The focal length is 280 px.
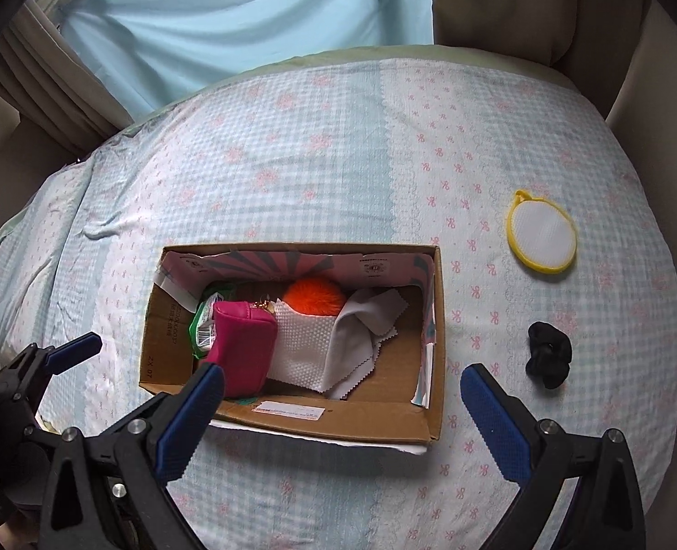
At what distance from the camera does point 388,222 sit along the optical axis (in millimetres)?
361

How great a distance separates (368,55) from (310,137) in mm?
311

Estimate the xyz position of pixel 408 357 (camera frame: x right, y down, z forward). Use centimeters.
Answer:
(7.8, 9.1, 29.6)

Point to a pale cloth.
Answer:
(363, 335)

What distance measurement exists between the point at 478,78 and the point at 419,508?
0.73m

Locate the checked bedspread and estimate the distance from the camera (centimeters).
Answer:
[294,156], 42.6 centimeters

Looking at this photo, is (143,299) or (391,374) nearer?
(391,374)

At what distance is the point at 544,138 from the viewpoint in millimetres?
351

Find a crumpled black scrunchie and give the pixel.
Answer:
[547,353]

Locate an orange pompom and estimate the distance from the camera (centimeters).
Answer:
(314,296), 28.0 centimeters

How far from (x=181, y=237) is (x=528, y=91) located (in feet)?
2.42

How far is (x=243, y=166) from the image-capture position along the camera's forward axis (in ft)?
1.48

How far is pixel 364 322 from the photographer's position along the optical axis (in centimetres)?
29.2

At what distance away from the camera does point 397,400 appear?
0.928 feet

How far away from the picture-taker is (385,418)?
0.23 metres

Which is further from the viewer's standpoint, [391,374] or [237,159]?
[237,159]

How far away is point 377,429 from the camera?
0.20m

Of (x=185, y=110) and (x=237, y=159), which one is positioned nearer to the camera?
(x=237, y=159)

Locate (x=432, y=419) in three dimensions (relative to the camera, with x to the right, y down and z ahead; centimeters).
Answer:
(7.5, 11.5, 19.4)

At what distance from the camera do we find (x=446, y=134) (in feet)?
1.26

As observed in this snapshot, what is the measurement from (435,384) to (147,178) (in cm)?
69.8
